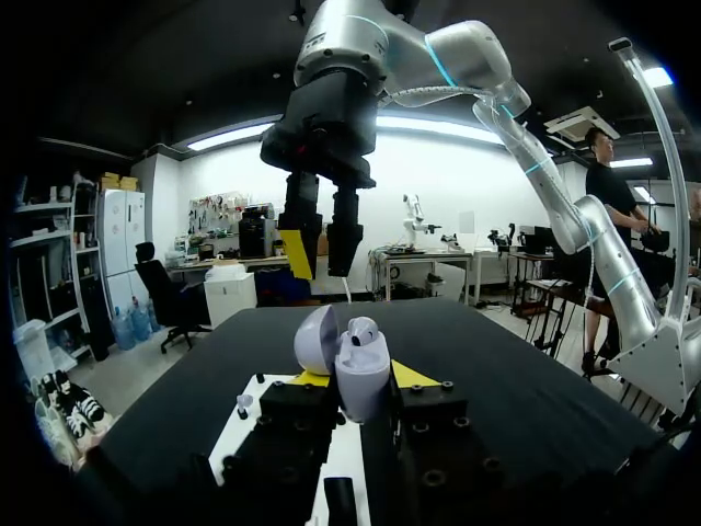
How far away from the viewer does the case located at [364, 378] sit? Give it in metres. -> 0.1
What's nearer the camera in this picture, pixel [365, 109] or pixel [526, 221]? -> pixel [365, 109]
Which one is closer up, pixel [420, 429] or pixel [495, 216]? -> pixel [420, 429]
Based on this photo, what's the distance between pixel [505, 301] and the case located at [364, 378]? Give it in metres. -> 3.5
